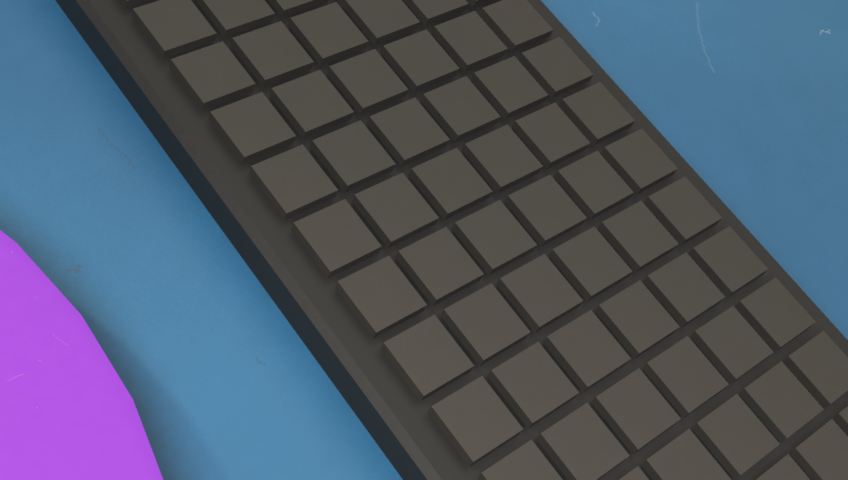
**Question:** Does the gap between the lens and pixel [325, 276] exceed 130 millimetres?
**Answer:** Yes

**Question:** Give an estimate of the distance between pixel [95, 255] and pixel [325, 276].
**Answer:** They're about 56 millimetres apart.

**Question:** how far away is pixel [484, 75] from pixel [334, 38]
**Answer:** Looks like 44 millimetres.

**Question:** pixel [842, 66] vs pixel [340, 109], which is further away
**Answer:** That would be pixel [842, 66].

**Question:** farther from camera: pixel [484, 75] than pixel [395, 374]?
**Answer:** Yes

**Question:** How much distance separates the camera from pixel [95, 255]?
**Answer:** 292 millimetres or so.

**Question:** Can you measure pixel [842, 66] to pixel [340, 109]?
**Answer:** roughly 197 millimetres

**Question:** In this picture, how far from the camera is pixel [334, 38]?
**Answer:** Somewhere near 332 millimetres.

